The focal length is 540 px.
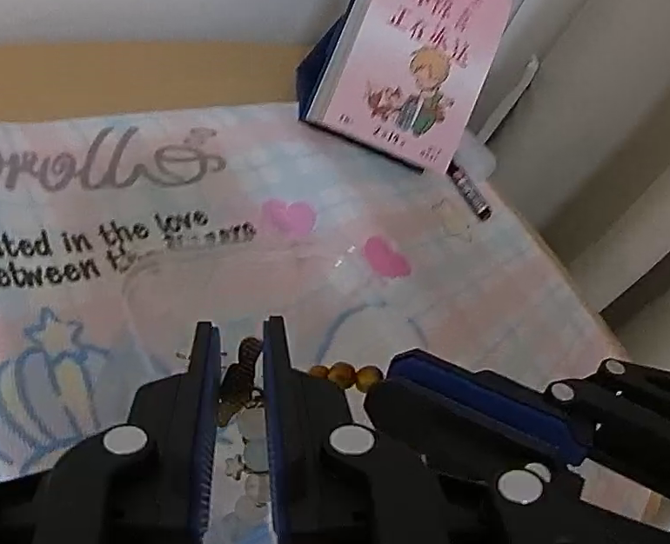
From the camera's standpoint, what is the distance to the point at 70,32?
30.0 cm

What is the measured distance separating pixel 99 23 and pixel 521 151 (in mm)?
471

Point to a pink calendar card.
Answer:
(417,49)

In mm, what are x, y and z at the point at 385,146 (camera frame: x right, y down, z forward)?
(35, -83, 351)

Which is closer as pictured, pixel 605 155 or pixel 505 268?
pixel 505 268

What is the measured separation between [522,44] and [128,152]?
534 mm

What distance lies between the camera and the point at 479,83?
354 mm

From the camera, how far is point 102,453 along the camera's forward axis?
0.076 meters

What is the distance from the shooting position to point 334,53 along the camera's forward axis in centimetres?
33.7

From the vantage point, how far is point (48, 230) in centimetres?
20.7

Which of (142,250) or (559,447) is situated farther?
(142,250)

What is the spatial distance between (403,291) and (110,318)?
0.162m

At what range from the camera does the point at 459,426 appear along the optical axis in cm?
12.7

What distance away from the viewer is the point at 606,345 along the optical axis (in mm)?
413

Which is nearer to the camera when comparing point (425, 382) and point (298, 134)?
point (425, 382)

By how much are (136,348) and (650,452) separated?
187mm

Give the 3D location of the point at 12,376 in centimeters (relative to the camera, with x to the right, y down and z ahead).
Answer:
(-10.9, 4.0, 15.9)

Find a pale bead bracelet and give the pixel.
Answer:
[249,475]

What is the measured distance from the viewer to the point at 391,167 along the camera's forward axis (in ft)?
1.269
